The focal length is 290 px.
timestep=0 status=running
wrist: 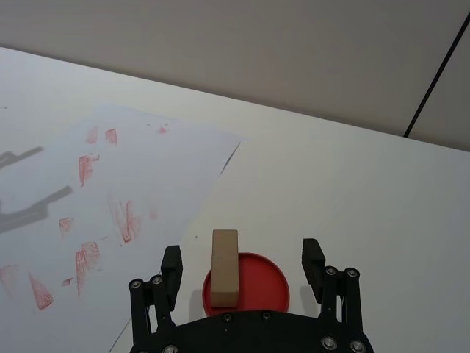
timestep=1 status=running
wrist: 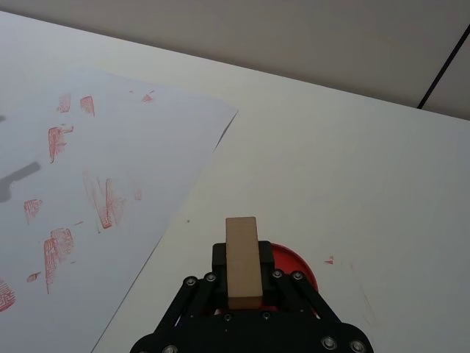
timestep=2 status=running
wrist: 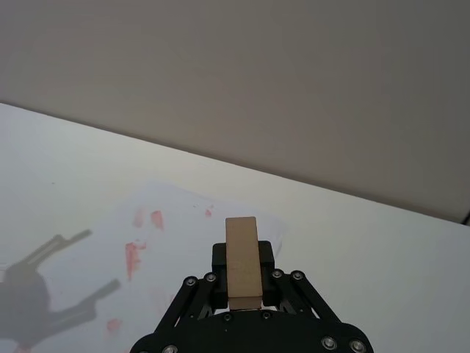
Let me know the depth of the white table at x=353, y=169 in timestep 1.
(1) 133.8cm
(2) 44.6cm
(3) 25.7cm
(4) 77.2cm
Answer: 3
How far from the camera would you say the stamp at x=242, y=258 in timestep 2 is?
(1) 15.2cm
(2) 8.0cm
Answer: 1
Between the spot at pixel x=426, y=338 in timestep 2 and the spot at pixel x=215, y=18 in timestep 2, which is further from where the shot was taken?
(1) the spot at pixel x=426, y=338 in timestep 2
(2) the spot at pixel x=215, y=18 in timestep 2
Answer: 2
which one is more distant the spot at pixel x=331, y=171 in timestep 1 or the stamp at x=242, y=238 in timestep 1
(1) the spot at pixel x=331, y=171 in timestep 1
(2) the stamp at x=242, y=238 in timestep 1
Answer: 1
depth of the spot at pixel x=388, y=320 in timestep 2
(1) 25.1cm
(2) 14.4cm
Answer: 1
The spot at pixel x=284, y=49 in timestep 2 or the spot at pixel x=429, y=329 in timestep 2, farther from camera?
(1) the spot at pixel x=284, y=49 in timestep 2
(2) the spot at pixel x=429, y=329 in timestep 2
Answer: 1
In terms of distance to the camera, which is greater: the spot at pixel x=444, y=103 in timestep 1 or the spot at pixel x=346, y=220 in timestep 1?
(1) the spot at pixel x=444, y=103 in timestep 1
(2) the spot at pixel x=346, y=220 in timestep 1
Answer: 1
